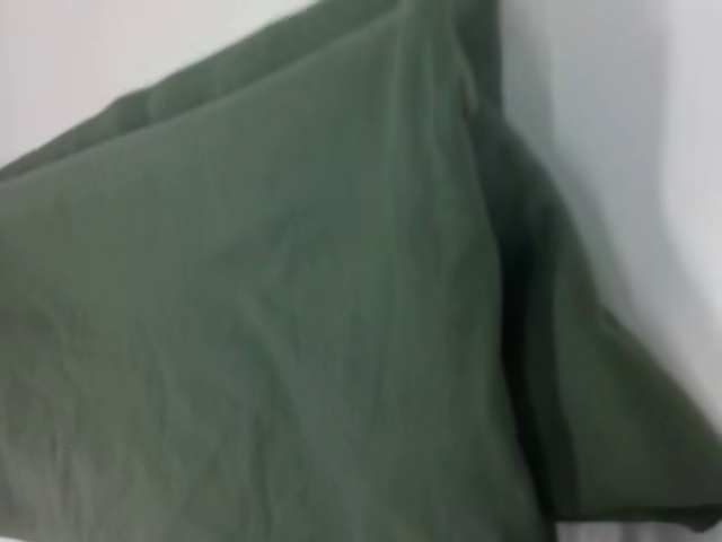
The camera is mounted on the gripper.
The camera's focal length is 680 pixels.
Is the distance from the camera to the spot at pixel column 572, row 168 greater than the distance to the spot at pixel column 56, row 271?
No
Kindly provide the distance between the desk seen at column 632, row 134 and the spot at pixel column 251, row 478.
194 millimeters
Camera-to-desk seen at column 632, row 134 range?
189 millimeters
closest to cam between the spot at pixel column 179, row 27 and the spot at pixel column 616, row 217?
The spot at pixel column 616, row 217
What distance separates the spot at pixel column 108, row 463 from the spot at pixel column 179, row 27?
217 millimeters
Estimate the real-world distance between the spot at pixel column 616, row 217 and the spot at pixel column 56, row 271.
306 millimeters
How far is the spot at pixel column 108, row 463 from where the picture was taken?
350 millimeters
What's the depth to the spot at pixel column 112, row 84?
358 millimeters
